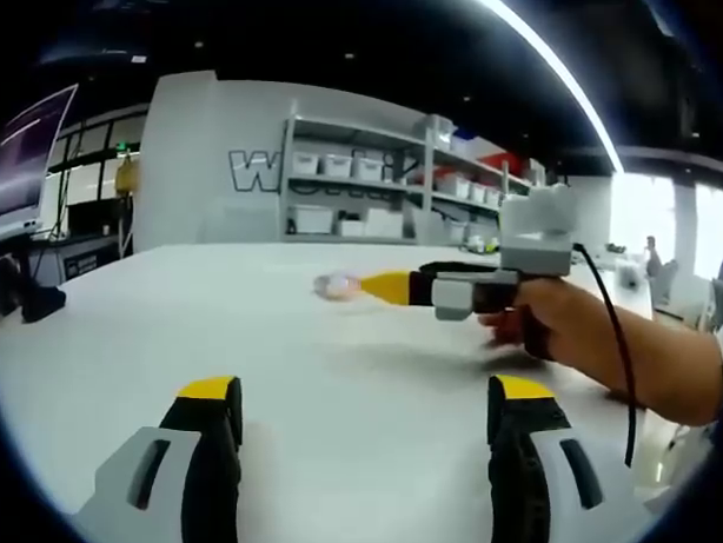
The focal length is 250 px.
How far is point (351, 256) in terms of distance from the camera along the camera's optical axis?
2.513 ft

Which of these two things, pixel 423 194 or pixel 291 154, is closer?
pixel 291 154

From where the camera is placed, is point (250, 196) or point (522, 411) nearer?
point (522, 411)

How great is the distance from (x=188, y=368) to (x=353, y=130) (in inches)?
102.21

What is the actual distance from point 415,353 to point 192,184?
9.061 feet

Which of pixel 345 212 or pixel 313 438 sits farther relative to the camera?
pixel 345 212

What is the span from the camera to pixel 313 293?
1.218 feet

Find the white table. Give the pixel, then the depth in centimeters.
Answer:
[336, 377], 17.2 centimeters

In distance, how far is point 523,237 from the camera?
0.157m

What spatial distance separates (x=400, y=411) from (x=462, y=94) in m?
3.708

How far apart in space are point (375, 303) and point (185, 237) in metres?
2.614

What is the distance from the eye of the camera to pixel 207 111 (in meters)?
1.911

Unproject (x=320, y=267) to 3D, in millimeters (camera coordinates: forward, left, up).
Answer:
(561, 92, 8)

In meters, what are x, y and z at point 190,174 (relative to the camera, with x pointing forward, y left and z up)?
(2.018, 1.783, 0.998)

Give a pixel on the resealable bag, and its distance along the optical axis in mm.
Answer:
(331, 284), 359 mm

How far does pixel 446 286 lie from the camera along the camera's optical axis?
0.180m

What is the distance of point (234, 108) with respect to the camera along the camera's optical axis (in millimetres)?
2065

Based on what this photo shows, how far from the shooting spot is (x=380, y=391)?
15.8 cm

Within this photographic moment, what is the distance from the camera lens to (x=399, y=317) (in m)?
0.297
